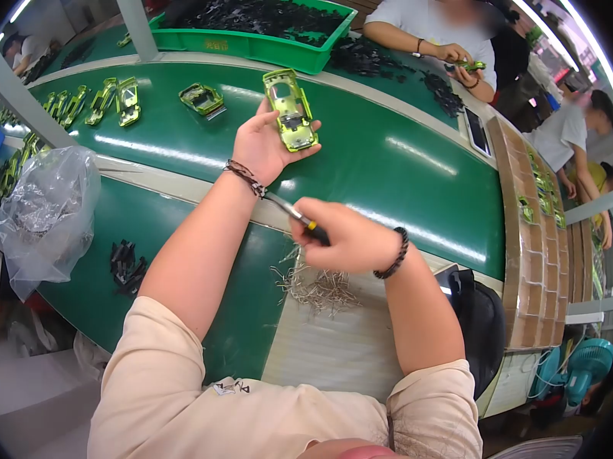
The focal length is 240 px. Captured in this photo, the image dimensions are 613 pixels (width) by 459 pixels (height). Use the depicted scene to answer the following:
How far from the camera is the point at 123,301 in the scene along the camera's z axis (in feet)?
0.938

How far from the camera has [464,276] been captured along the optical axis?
0.343 metres

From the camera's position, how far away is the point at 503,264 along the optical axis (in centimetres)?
41.9

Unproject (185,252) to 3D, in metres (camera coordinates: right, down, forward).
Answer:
(-0.140, 0.026, 0.247)

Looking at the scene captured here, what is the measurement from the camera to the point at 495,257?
431 millimetres

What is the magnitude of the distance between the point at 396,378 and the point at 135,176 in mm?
566

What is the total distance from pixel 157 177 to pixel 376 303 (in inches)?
16.40

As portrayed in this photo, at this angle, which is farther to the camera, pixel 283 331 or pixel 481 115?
pixel 481 115

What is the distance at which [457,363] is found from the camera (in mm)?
239

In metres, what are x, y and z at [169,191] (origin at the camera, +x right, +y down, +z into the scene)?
(-0.224, -0.065, 0.337)

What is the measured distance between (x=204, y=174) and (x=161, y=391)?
325mm

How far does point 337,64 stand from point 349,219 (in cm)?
44.7

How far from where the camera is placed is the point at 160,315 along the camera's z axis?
21.2 centimetres

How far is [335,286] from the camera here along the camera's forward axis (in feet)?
1.097

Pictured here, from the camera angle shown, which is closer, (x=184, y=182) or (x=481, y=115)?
(x=184, y=182)

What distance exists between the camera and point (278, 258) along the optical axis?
341 mm

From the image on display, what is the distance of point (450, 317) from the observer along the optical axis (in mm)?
253

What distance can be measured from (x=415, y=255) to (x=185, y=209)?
335mm

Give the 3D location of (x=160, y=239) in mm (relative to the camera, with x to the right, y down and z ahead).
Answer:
(-228, 13, 317)

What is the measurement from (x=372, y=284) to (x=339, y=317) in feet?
0.236
